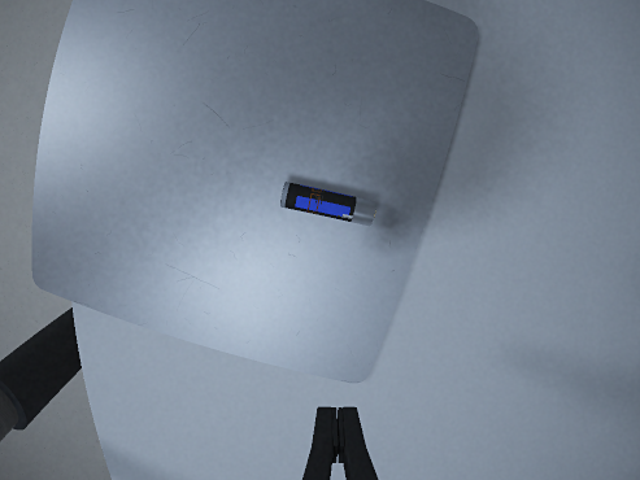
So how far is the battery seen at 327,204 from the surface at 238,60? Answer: 126 mm
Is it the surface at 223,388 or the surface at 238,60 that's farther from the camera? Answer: The surface at 223,388
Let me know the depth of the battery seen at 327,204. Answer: 246 mm
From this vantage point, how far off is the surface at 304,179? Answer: 260 mm
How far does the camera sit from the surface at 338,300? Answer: 281 mm
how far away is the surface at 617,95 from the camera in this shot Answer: 236 mm
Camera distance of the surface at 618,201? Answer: 259 mm
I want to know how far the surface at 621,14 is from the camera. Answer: 216 mm
